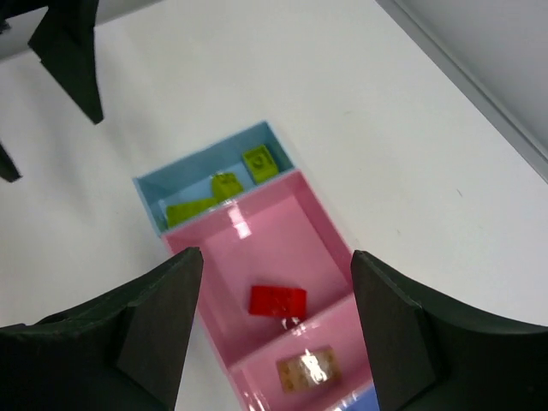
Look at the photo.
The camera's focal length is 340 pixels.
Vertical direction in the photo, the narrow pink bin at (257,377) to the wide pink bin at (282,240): up.
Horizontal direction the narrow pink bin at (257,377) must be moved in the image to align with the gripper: right.
